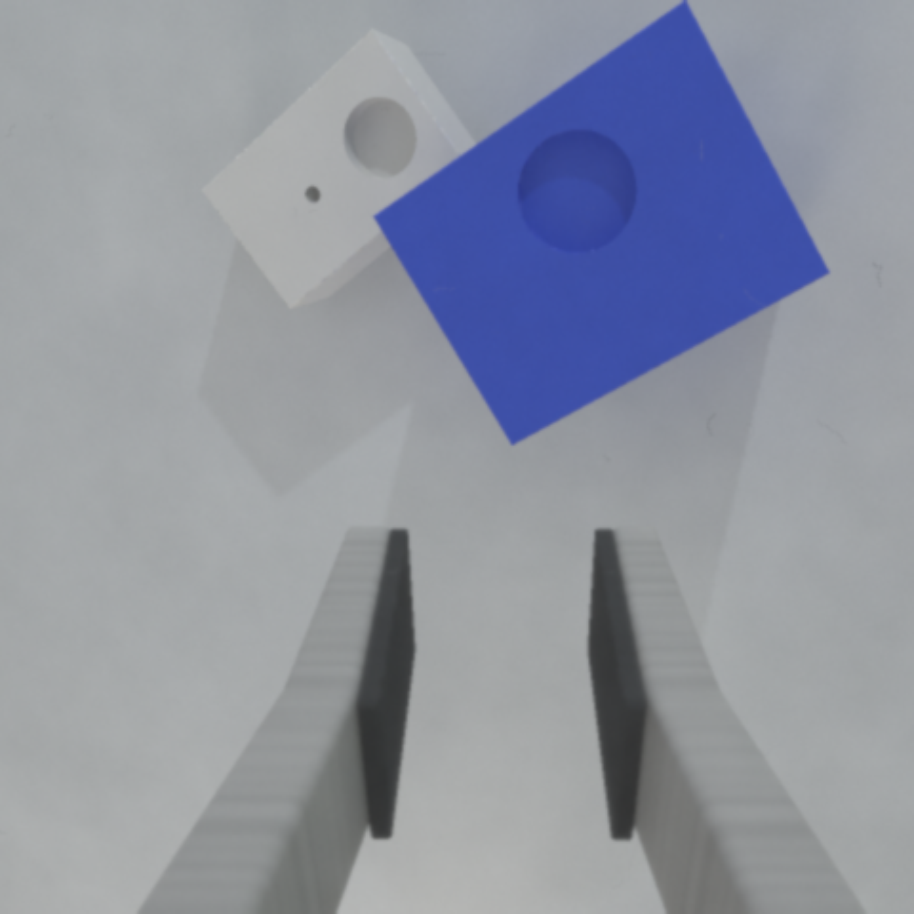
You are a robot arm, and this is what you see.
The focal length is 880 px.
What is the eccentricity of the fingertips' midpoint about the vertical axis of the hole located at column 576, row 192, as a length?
5 centimeters
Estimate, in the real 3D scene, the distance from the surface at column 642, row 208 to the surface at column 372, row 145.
10 centimeters
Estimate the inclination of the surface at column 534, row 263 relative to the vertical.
90°
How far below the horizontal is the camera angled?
67°
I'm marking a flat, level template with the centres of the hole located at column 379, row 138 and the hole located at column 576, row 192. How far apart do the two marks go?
6 centimeters
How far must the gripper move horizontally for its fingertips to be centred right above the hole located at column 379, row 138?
9 centimeters
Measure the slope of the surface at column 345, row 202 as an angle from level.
0°
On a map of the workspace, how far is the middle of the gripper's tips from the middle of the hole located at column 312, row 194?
10 centimeters
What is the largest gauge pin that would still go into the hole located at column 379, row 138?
2 centimeters
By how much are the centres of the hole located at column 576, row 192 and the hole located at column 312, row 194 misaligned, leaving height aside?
8 centimeters
